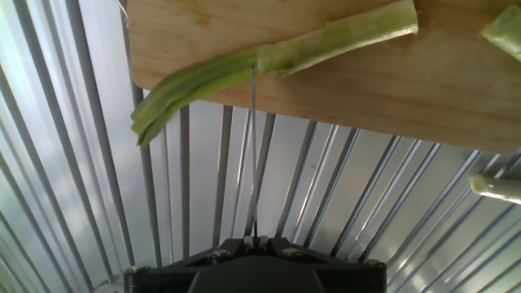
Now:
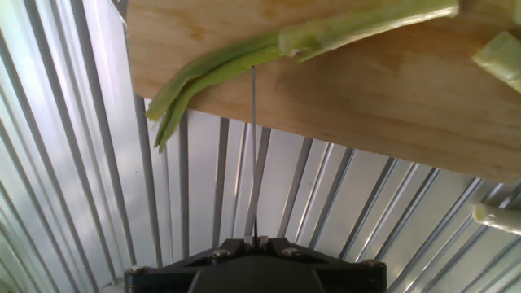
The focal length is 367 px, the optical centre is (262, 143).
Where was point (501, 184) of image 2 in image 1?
[498, 155]
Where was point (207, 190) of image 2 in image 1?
[208, 179]
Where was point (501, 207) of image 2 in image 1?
[496, 176]
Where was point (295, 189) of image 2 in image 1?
[297, 172]
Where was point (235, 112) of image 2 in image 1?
[239, 99]
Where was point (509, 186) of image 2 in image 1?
[506, 157]
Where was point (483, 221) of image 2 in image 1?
[482, 192]
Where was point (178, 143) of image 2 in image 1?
[179, 133]
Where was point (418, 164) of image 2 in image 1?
[420, 140]
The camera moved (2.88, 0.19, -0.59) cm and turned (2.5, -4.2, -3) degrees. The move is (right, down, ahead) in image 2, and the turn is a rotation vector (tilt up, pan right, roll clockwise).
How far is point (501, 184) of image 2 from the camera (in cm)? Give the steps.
Same point in image 1: (498, 155)
Lens distortion: small
Corrected for the turn = (498, 155) rotated by (-2.5, 4.2, 3) degrees = (537, 186)
Shift in x = 537 − 501 = 36 px
Pixels from centre = 537 − 262 = 275 px
Depth = (focal length × move right − pixels from centre × move ahead) ÷ shift = (367 × 2.88 − 275 × (-0.59)) ÷ 36 = (1056.96 − (-162.25)) ÷ 36 = 1219.21 ÷ 36 = 33.9 cm
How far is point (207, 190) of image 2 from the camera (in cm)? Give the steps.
Same point in image 1: (208, 179)
Lens distortion: small
Corrected for the turn = (208, 179) rotated by (-2.5, 4.2, 3) degrees = (233, 193)
Shift in x = 233 − 207 = 26 px
Pixels from centre = 233 − 262 = -29 px
Depth = (focal length × move right − pixels from centre × move ahead) ÷ shift = (367 × 2.88 − (-29) × (-0.59)) ÷ 26 = (1056.96 − 17.11) ÷ 26 = 1039.85 ÷ 26 = 40.0 cm
